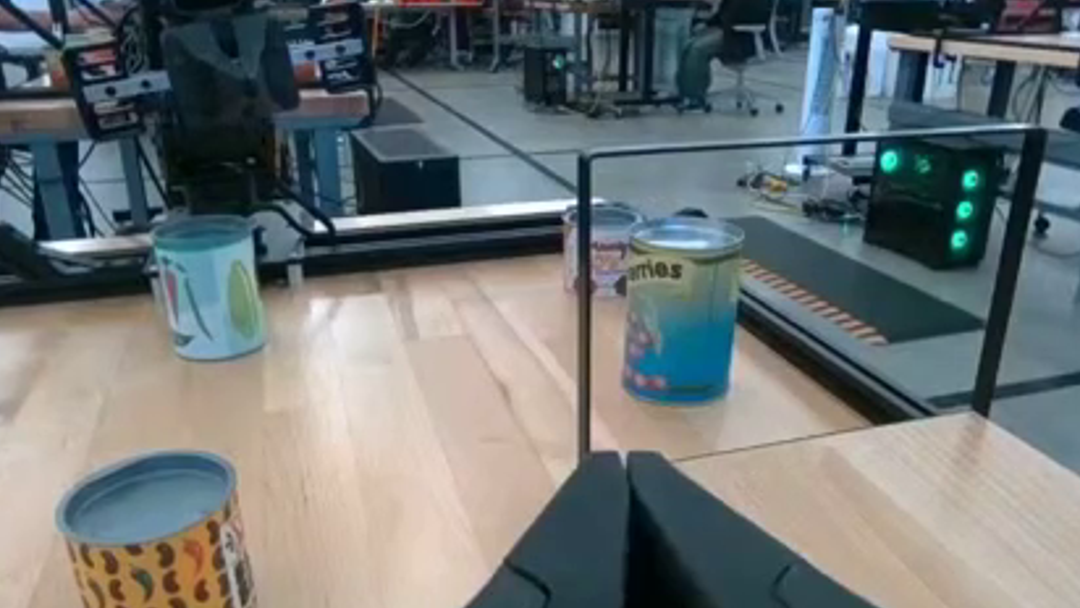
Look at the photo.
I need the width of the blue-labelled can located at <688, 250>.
0.061 metres
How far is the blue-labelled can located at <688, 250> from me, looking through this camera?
0.477 metres
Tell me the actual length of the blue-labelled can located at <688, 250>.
0.112 metres
